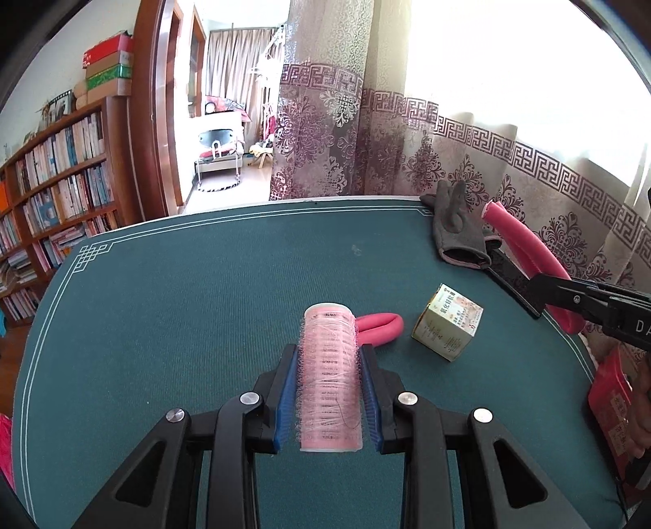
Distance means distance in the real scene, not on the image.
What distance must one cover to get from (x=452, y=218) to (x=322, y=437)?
383 millimetres

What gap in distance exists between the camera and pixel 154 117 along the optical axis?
78.9cm

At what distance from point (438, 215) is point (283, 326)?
0.316 m

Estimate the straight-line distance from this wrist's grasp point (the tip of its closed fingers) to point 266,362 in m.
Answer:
0.095

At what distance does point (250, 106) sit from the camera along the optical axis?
3339mm

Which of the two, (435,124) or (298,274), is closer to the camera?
(298,274)

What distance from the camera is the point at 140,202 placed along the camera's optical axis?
1.004m

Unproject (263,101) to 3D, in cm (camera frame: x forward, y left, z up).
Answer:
(326.7, 112.9, 313.8)

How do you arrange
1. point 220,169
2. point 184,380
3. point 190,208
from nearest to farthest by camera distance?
point 184,380 < point 190,208 < point 220,169

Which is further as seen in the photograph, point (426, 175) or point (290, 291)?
point (426, 175)

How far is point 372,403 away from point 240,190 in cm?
292.2

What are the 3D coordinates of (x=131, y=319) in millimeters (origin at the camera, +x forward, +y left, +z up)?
(207, 215, -36)

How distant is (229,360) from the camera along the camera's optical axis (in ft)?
0.653

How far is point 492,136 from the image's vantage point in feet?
1.157

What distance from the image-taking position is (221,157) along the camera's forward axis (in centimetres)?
250.8

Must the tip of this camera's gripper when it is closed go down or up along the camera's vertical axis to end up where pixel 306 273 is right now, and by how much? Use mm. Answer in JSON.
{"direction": "up", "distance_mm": 50}

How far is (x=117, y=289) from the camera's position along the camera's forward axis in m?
0.231

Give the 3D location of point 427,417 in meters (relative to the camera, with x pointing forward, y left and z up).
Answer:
(0.068, -0.031, -0.042)

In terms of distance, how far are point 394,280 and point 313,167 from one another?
0.876 ft

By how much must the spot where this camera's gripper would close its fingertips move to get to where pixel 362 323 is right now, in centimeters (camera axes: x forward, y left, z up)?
(8.8, -2.9, 0.3)

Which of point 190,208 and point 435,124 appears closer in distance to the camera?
point 435,124

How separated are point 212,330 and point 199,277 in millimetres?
81

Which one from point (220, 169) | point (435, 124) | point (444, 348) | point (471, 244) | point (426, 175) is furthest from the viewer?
point (220, 169)

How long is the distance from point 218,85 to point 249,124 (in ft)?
3.437

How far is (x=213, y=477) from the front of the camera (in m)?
0.044

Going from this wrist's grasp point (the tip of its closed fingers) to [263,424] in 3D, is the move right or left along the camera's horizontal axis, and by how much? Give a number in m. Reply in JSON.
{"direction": "left", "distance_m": 0.022}

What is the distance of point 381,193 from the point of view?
1.680ft
